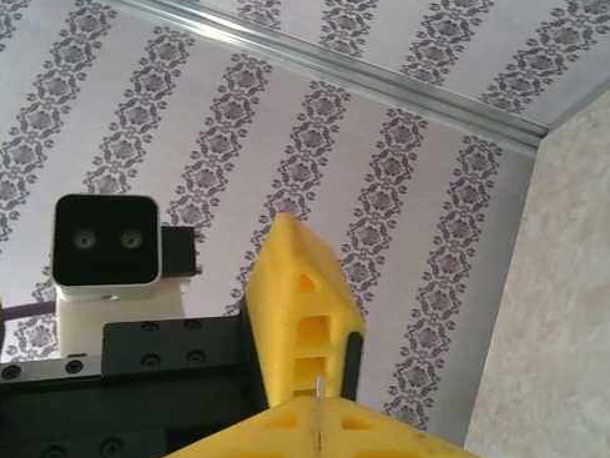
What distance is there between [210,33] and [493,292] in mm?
612

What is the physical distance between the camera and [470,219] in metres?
0.78

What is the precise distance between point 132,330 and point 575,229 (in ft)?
1.73

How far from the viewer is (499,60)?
67.3 cm

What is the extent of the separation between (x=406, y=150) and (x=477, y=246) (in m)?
0.19

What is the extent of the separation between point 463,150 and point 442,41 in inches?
7.54

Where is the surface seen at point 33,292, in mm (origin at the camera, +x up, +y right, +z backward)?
(-93, -396, -721)

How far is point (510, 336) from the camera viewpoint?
0.62 meters

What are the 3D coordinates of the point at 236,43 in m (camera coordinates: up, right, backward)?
(0.303, -0.111, -0.808)

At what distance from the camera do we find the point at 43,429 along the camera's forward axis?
0.15 meters

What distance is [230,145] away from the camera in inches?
30.80

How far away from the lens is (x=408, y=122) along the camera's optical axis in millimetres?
805

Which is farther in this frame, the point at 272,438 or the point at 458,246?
the point at 458,246

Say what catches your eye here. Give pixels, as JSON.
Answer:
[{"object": "key", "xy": [319, 389]}]

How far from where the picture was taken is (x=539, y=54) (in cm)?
63.3

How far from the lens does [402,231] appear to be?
0.77 m

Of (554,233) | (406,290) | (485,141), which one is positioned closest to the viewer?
(554,233)

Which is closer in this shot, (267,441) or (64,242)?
(267,441)
